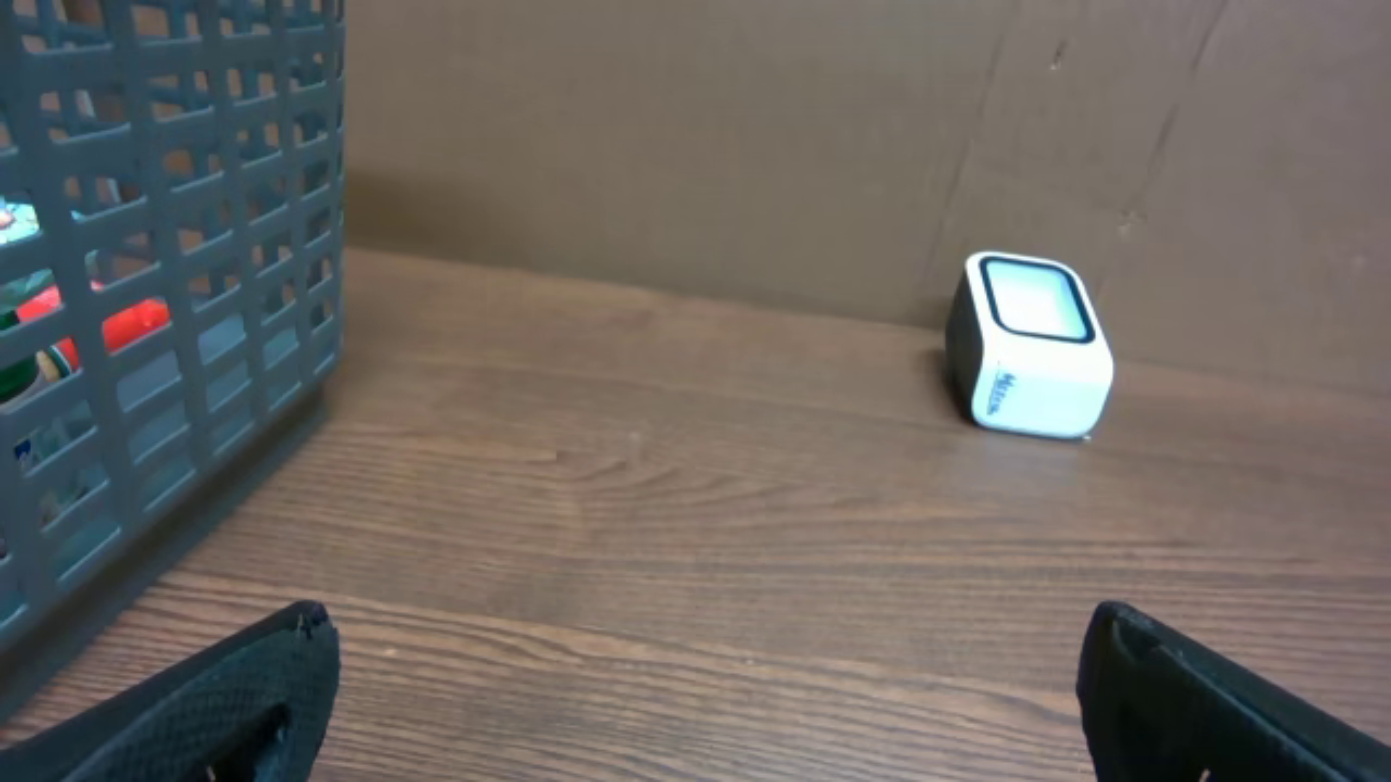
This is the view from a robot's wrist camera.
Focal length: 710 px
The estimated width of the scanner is 11.6 cm.
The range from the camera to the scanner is 47.1 cm.
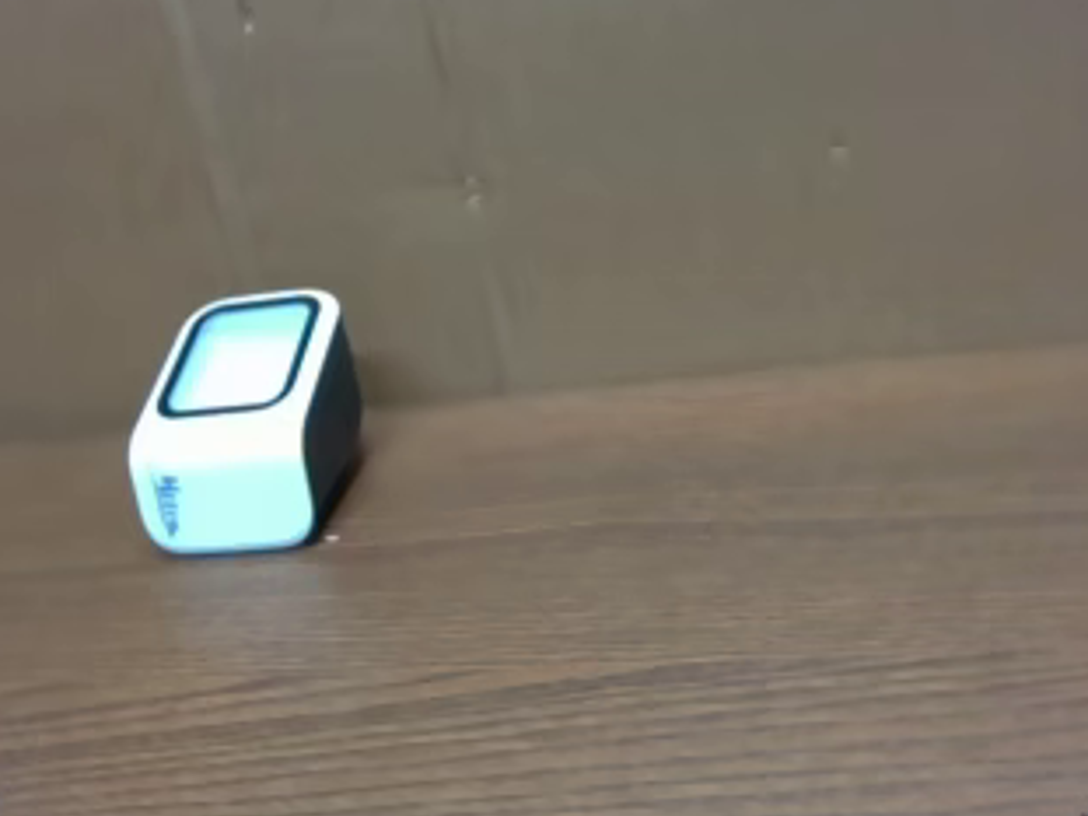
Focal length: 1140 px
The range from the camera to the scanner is 52.3 cm.
